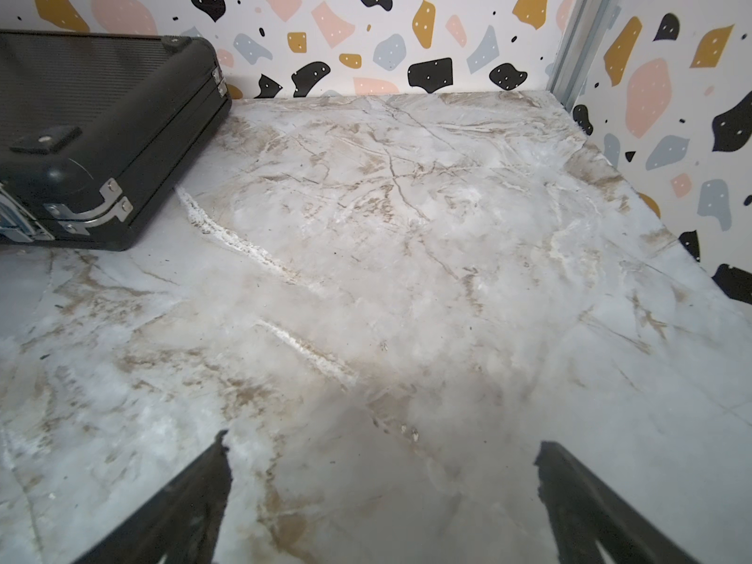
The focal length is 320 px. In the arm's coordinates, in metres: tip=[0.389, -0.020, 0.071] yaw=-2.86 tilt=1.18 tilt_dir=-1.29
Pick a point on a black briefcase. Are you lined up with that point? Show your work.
Black briefcase: pixel (62, 121)
Going straight down, the gripper lands at: (385, 494)
Gap right in the image ≈ -0.208 m
Gap up in the image ≈ 0.174 m
Image right, in the arm's axes = (cos(yaw), sin(yaw)) = (cos(-2.86), sin(-2.86)) = (-0.961, -0.278)
Image up, in the arm's axes = (-sin(yaw), cos(yaw)) = (0.278, -0.961)
Move = gap right × image right + gap up × image up = -0.208 × (-0.961, -0.278) + 0.174 × (0.278, -0.961) = (0.248, -0.109) m
Target = tip + move = (0.389, -0.020) + (0.248, -0.109) = (0.637, -0.129) m
Length of the move = √(0.248² + (-0.109)²) = 0.271 m
Lined up (within 0.02 m)? 0.271 ≥ 0.02, so no
